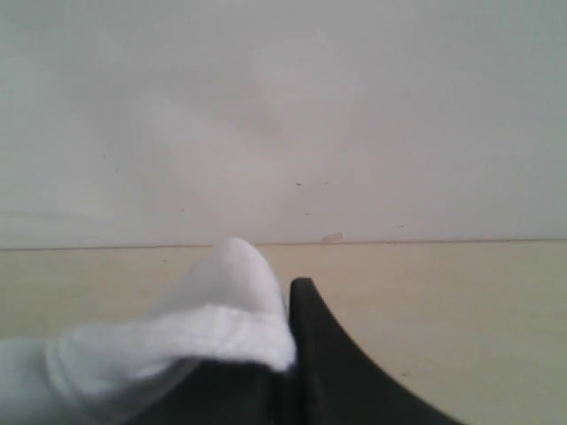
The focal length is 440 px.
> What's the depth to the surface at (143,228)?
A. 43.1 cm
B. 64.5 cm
A
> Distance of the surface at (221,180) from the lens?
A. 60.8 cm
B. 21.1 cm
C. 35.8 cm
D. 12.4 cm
C
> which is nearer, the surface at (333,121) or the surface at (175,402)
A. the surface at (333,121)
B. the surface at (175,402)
B
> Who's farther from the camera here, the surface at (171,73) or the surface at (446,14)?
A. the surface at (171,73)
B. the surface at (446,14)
A
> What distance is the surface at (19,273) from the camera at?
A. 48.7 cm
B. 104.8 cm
A
